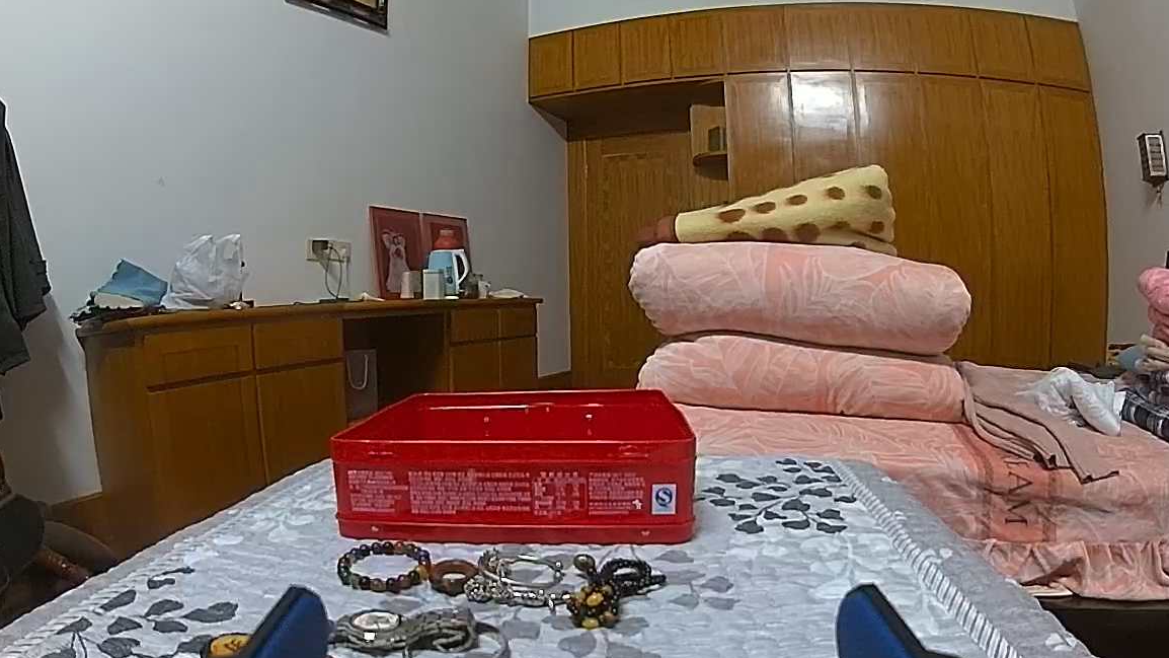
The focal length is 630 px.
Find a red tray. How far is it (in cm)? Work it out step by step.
Pixel: (498, 465)
Opposite edges: (333, 470), (693, 465)
Apparent span = √((693 - 333)² + (470 - 465)²) = 360 px
Real span ≈ 23.8 cm
Depth = focal length · real span / apparent span = 630 · 23.8 / 360 = 41.6 cm
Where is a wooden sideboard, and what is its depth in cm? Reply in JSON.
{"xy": [206, 407], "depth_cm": 152.0}
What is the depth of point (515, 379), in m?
3.052
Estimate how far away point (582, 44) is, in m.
3.534
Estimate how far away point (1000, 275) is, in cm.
280.6
